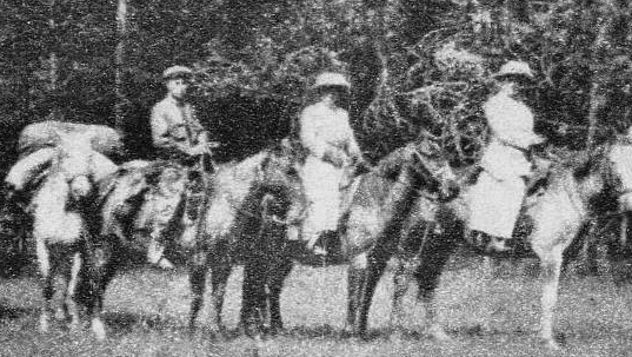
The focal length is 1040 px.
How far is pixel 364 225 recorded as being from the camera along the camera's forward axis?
434 inches

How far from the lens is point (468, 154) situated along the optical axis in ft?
56.1

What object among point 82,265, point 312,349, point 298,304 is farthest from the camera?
point 298,304

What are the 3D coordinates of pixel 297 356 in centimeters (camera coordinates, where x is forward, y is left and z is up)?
(919, 16, -155)

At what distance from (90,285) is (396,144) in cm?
779

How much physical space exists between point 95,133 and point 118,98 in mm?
7928

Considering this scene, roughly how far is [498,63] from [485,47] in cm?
33

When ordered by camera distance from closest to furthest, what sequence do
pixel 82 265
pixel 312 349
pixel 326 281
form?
pixel 312 349, pixel 82 265, pixel 326 281

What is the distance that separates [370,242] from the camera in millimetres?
11061

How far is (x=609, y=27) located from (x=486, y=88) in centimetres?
214

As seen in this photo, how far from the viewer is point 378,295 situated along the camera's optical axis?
16.9 meters

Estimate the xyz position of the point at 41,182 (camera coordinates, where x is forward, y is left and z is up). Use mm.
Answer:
(11137, 2898, -35)

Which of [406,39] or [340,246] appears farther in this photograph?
[406,39]

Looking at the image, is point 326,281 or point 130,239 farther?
point 326,281

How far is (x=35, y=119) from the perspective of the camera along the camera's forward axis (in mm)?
19074

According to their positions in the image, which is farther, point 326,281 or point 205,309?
point 326,281

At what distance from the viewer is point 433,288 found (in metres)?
11.5

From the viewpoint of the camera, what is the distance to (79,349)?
9392 mm

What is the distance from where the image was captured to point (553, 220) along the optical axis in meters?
10.9

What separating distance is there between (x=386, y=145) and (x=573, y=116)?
3.22 m

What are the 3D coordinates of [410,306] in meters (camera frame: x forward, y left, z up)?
(15.21, -1.37, -1.86)

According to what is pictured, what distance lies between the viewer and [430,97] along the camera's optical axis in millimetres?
16997

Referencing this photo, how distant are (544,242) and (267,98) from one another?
8.60 metres
